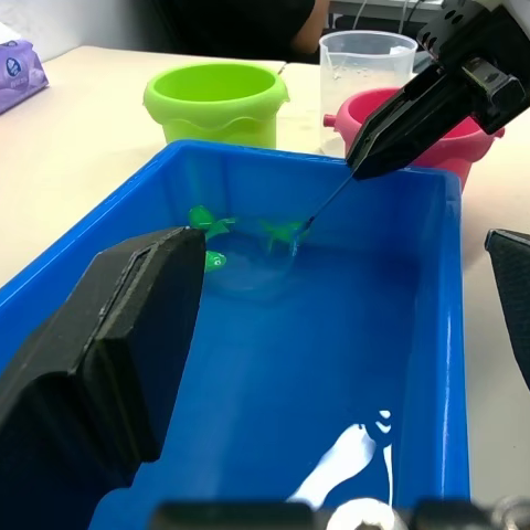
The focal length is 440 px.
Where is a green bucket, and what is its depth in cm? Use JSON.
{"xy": [239, 118], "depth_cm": 34.3}
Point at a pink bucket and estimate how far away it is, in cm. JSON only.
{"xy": [467, 144], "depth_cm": 28.5}
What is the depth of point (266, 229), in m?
0.321
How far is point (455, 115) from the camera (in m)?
0.216
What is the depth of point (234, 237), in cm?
33.1
